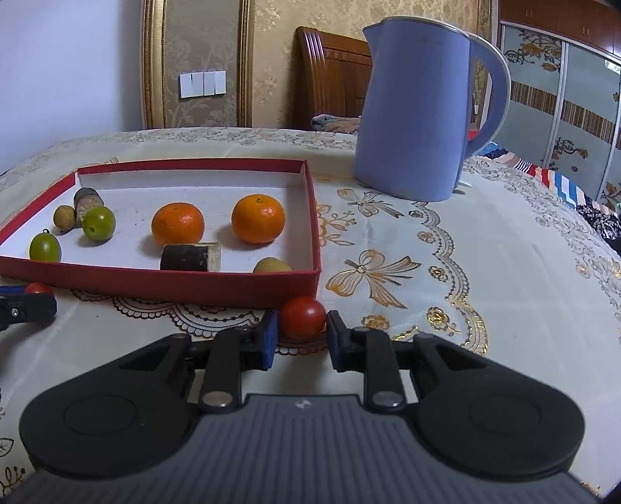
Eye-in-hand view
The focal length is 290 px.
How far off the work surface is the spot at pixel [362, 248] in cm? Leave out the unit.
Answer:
0.0
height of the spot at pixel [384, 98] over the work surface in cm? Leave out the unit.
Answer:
11.3
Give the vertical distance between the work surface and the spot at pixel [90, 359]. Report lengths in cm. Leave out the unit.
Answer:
0.0
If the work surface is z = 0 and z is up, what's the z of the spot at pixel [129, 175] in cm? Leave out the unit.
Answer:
2.0
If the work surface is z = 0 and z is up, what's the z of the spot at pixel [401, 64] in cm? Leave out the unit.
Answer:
16.1
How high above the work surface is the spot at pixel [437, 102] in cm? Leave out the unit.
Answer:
12.2
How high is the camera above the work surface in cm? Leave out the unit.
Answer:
14.0
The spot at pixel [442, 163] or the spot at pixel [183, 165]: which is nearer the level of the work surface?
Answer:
spot at pixel [183, 165]
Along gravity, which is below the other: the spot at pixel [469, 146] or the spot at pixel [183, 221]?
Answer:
spot at pixel [183, 221]
